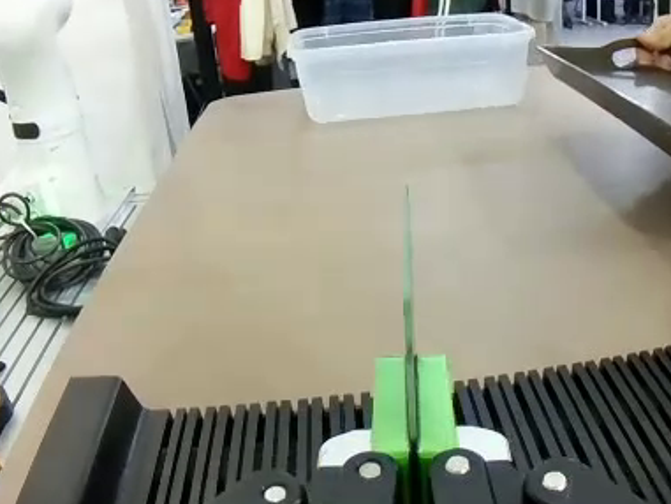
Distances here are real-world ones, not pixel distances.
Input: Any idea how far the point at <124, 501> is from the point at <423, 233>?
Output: Around 0.32 metres.
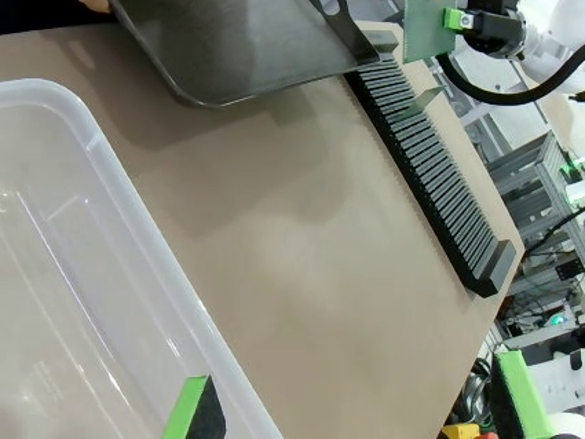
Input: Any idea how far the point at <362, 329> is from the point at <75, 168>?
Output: Around 0.37 metres.
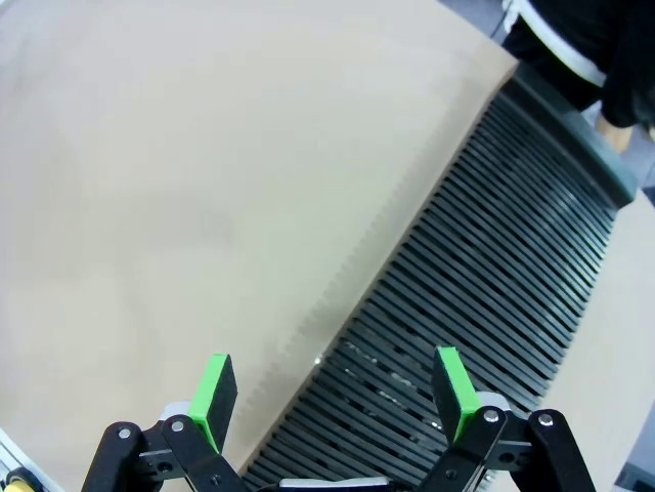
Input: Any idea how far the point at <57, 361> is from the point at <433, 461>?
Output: Around 0.29 metres.
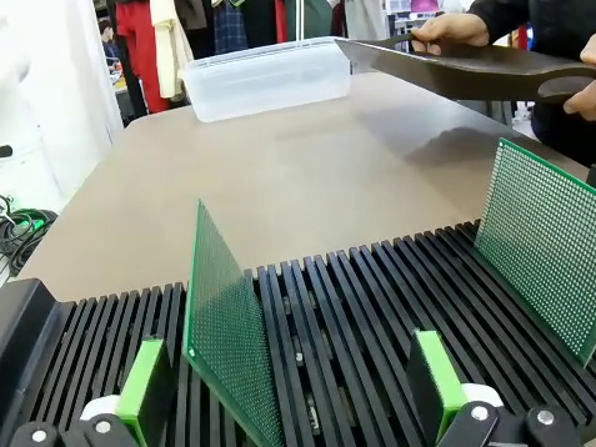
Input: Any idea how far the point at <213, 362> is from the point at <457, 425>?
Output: Around 0.08 metres.
